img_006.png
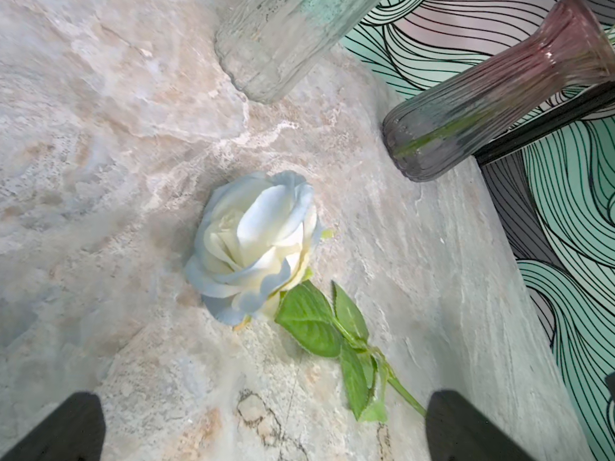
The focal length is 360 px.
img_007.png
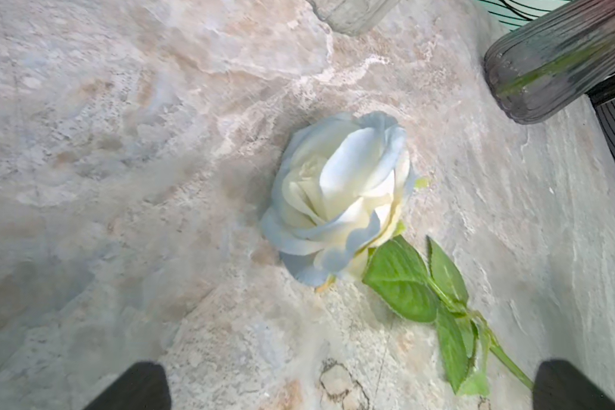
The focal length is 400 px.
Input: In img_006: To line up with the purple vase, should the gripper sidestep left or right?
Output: right
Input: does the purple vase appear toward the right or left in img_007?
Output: right
